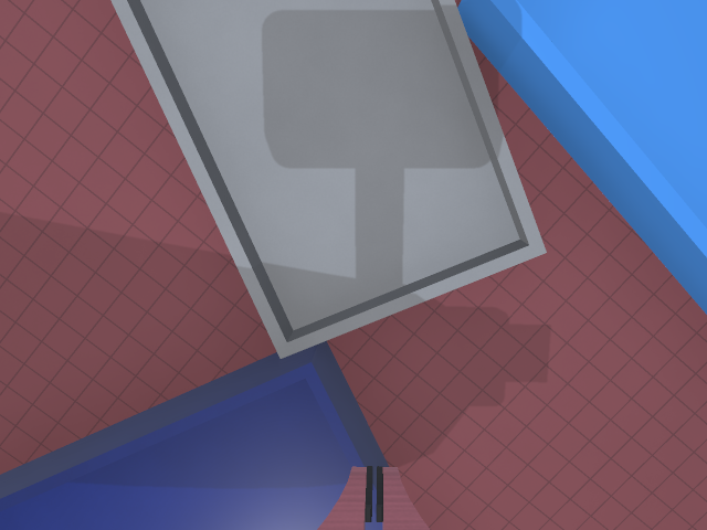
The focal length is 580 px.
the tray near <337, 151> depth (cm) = 25.3
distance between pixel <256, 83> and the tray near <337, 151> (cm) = 4.4
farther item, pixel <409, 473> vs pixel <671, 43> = pixel <409, 473>
